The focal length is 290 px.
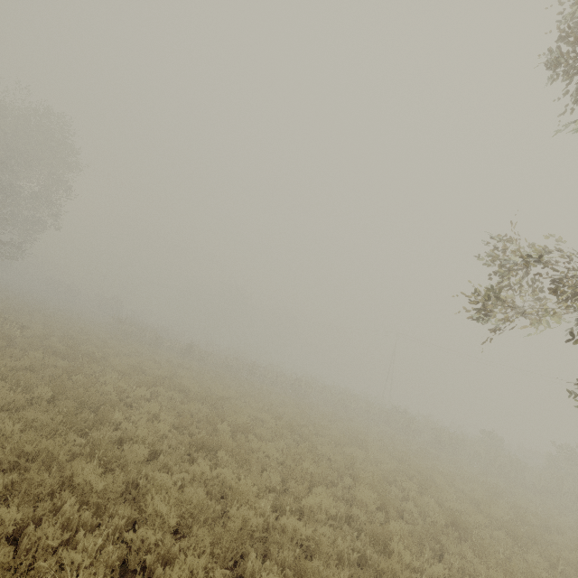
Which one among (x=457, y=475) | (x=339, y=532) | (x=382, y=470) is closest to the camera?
(x=339, y=532)

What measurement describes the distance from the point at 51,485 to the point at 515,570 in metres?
9.04

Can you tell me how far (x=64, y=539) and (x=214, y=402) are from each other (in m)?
10.2

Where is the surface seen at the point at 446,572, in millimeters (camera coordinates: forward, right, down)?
(5625, 3067, 5511)

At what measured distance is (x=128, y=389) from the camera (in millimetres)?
10680

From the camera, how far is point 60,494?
4.56 meters

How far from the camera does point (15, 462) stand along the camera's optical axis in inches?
198

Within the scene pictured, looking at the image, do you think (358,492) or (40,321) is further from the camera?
(40,321)

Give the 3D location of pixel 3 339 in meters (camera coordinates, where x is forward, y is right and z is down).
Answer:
(11.49, -11.37, 1.99)

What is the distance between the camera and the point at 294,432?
12711mm

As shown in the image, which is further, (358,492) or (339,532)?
(358,492)

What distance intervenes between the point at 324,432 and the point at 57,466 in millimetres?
11272

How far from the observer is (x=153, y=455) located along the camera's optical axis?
23.3 feet

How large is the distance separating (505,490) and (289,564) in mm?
15744

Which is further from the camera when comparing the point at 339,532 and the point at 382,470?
the point at 382,470

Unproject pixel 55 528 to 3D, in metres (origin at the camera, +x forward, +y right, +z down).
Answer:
(3.81, -3.08, 3.16)

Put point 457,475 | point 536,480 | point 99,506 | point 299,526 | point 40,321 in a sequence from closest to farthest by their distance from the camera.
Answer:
point 99,506
point 299,526
point 457,475
point 536,480
point 40,321

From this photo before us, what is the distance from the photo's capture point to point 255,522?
492 cm

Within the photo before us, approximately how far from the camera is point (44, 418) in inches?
254

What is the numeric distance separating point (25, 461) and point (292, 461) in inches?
245

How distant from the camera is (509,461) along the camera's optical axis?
19000mm

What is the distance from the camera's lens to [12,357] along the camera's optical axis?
10.5 meters
